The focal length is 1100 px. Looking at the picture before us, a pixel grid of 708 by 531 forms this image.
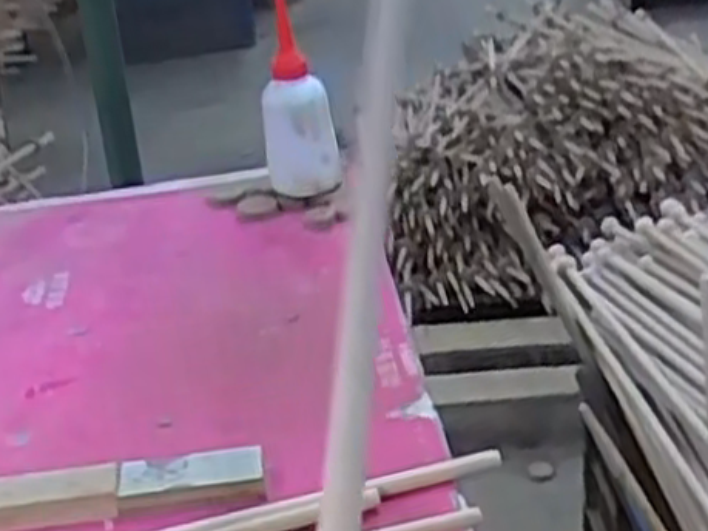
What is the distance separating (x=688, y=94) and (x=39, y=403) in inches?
51.35

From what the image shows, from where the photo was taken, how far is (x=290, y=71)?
0.911 meters

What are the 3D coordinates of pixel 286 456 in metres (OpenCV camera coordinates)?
(-0.040, 0.113, 0.649)

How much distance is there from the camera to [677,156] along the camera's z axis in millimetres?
1720

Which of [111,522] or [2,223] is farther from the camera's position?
[2,223]

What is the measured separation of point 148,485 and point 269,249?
0.308m

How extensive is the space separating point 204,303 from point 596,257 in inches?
17.95

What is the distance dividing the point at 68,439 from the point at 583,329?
1.785 feet

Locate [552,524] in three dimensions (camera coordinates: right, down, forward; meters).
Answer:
(0.281, 0.365, 1.557)

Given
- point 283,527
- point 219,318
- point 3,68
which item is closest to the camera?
point 283,527

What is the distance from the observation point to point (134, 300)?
81.8 cm

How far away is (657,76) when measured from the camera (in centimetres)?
180.3

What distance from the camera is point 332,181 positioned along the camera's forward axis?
0.958 meters

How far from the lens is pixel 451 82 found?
219.2cm

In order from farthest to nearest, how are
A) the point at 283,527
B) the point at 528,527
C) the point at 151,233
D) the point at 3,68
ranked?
the point at 3,68
the point at 528,527
the point at 151,233
the point at 283,527

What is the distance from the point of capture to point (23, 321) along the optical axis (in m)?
0.826

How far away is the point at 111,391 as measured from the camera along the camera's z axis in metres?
0.727

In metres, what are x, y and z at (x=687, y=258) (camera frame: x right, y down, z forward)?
(0.313, -0.007, 1.038)

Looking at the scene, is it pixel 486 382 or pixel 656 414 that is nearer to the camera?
pixel 656 414

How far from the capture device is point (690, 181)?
1732mm

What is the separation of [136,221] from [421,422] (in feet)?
1.333

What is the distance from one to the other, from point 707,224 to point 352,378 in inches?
34.87

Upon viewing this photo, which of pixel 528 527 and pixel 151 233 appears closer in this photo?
pixel 151 233
